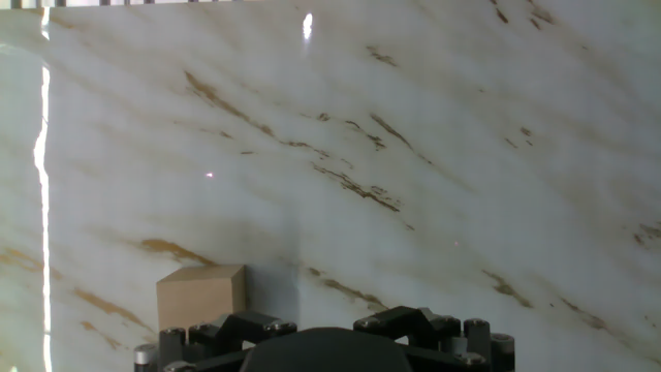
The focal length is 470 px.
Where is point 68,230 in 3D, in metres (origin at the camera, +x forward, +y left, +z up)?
(0.413, 0.233, -0.043)

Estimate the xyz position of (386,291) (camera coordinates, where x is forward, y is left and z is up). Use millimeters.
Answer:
(416, -47, -98)

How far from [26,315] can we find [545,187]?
18.65 inches

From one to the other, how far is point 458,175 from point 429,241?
0.064 meters

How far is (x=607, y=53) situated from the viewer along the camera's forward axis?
41.8cm

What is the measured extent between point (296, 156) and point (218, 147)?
7.0 centimetres

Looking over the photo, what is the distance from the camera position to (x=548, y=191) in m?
0.417

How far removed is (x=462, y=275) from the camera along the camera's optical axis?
41.7 centimetres

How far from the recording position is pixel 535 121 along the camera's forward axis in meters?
0.418

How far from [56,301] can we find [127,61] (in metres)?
0.220

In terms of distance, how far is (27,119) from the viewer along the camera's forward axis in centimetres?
41.3

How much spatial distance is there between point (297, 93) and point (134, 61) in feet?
0.481

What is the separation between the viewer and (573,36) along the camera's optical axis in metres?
0.418

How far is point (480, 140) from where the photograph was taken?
0.417 metres

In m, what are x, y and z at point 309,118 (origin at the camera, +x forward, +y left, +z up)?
(0.416, 0.022, 0.057)

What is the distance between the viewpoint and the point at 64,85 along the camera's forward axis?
0.414m

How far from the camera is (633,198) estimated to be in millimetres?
418

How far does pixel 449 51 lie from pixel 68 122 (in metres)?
0.343
